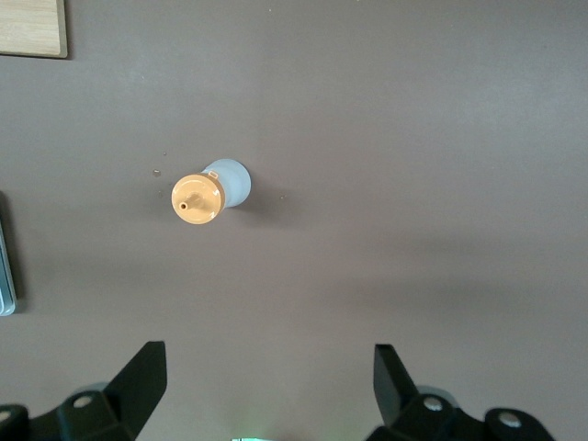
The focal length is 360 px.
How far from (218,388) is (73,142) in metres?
0.454

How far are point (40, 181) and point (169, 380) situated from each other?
38.1cm

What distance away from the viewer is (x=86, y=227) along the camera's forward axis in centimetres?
54.6

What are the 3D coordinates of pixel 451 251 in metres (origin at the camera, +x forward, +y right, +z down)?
(0.545, 0.239, 0.045)

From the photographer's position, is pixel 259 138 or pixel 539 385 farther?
pixel 539 385

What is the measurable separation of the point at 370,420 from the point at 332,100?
1.757 feet

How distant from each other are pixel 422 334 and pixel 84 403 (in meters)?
0.560

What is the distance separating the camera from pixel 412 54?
1.590 ft

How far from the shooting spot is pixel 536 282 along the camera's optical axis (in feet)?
1.818

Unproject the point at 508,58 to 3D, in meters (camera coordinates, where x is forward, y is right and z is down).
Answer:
(0.484, 0.292, -0.225)

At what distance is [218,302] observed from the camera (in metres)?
0.571

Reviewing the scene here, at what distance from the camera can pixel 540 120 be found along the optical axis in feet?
1.644

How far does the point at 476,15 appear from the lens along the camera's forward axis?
473 mm

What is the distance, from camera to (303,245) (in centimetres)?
54.7

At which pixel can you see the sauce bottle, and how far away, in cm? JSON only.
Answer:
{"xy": [209, 190], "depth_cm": 36.9}

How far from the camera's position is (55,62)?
0.494 m

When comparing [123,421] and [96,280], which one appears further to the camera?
[96,280]
